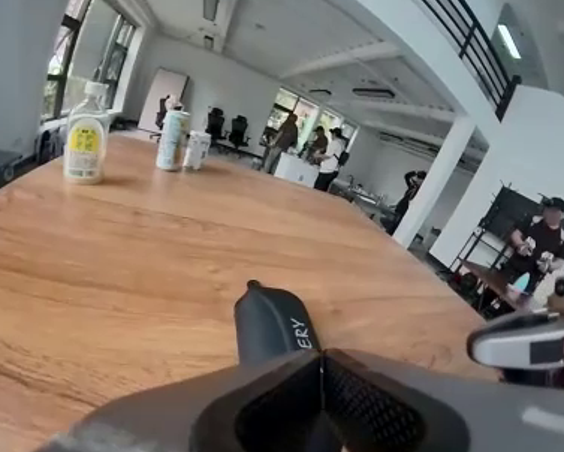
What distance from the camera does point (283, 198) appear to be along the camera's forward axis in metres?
0.65

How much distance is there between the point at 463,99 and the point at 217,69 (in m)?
4.53

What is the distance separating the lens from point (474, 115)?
7.163ft

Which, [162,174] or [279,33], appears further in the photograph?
[279,33]

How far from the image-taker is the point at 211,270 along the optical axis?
0.28 meters

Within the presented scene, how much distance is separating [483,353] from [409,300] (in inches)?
10.57

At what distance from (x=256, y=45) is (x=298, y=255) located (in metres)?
4.56

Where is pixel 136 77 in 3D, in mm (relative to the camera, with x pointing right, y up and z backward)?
(-3079, 3069, -3954)

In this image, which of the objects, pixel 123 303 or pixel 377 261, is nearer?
pixel 123 303

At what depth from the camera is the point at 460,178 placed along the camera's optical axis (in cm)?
353.3

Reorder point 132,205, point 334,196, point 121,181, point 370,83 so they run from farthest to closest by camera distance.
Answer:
point 370,83
point 334,196
point 121,181
point 132,205

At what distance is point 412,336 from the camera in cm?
28.1

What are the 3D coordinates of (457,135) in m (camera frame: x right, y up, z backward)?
(2.278, 1.248, -2.378)

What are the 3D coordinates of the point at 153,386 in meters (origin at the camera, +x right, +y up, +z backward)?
(-0.097, -0.114, -0.135)

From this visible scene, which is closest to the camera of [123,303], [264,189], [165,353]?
[165,353]

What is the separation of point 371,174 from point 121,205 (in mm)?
5139

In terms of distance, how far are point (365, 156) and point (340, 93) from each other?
58.64 inches

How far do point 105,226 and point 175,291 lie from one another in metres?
0.14

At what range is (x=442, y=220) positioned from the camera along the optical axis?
370.6 cm

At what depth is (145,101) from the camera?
4.10 m

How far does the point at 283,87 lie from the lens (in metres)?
4.68

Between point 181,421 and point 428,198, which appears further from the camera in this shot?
point 428,198

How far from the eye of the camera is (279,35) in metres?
2.94
